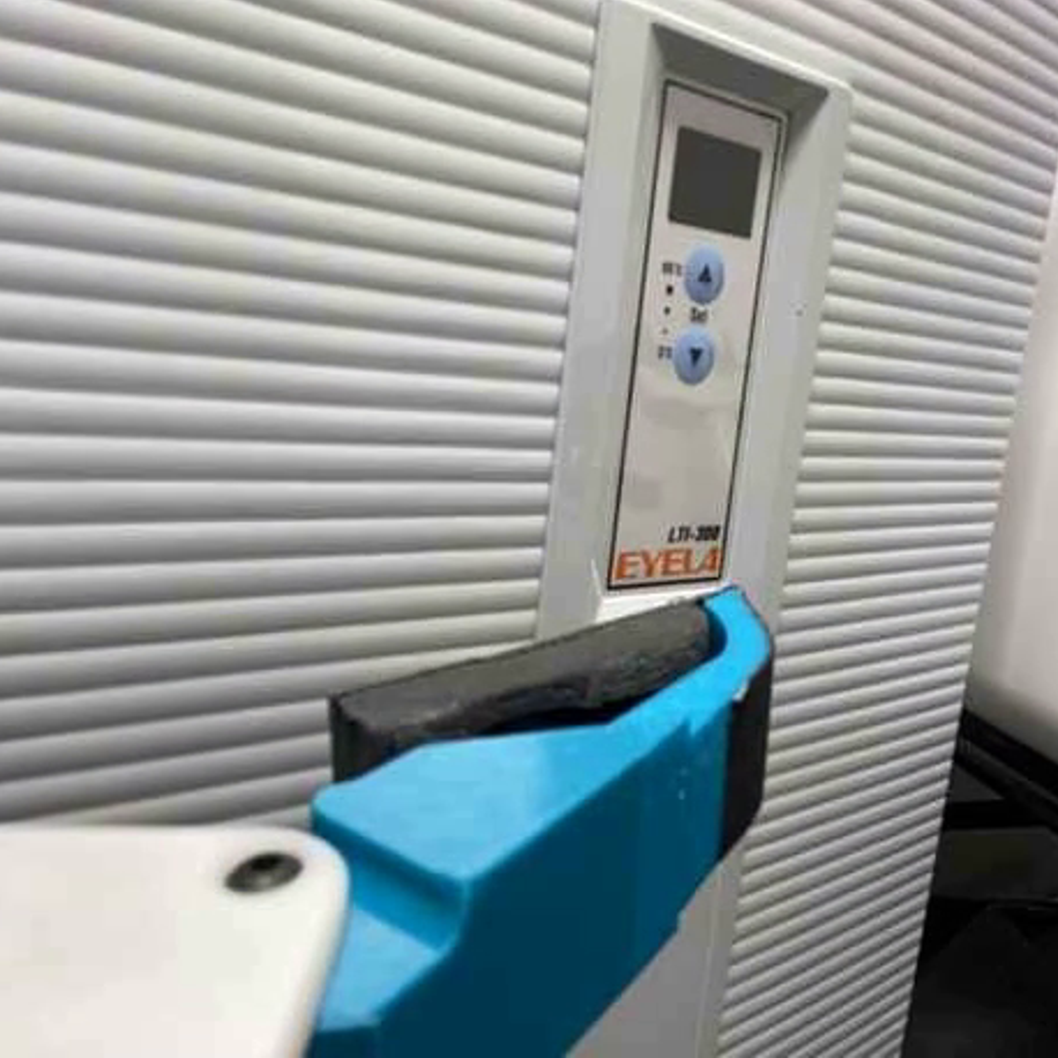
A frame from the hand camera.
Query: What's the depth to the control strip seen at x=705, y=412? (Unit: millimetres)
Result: 247
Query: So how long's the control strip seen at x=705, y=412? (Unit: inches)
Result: 4.4
